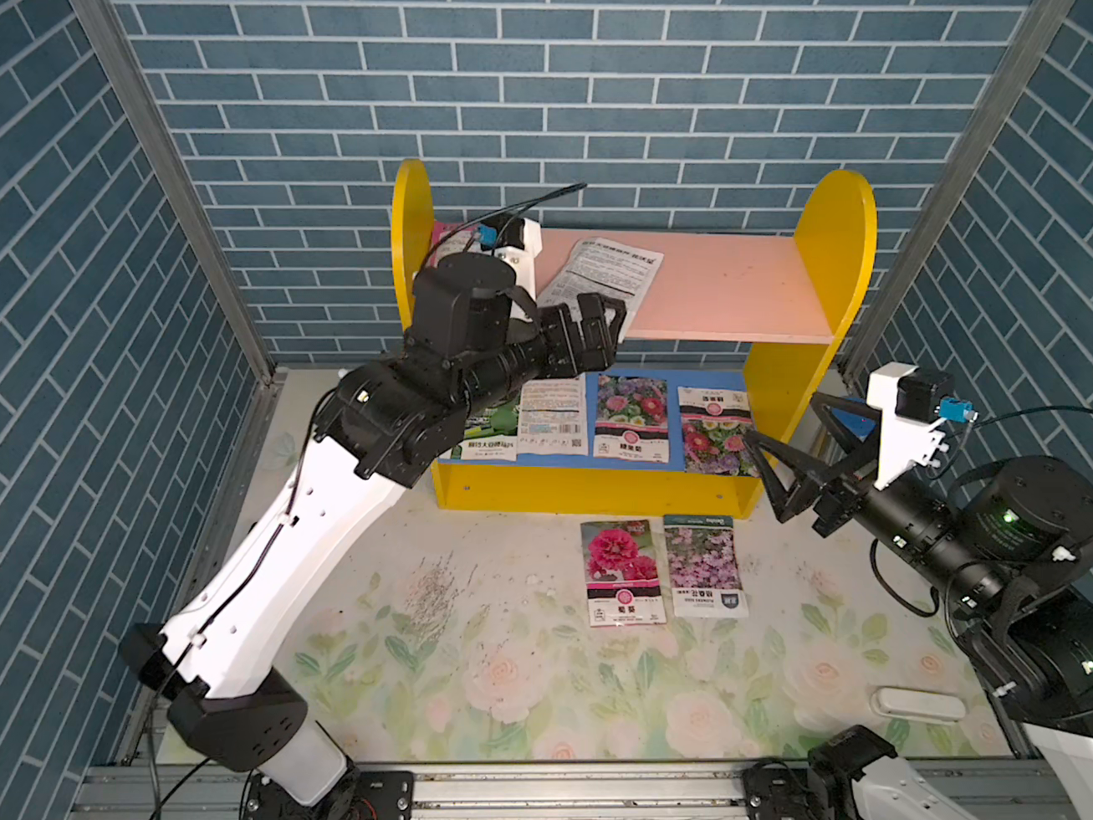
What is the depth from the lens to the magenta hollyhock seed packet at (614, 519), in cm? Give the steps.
Physical size ≈ 11.2 cm
Opposite edges: (579, 521), (648, 517)
Size in pixels = √((648 - 579)² + (521 - 517)²) = 69 px
Focal length ≈ 620 px
Distance = focal length · physical size / size in pixels = 620 · 11.2 / 69 = 100.6 cm
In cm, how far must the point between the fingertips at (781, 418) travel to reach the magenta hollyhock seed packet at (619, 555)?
47.2
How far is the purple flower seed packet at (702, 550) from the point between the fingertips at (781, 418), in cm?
45.3
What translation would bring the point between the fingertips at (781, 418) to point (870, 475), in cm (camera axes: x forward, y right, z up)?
-8.8, 3.3, -4.4
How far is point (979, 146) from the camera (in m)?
0.903
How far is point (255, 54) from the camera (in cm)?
83.0
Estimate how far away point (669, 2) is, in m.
0.781
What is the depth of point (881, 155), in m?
0.944
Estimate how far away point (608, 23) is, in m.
0.800
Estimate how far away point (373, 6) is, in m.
0.788
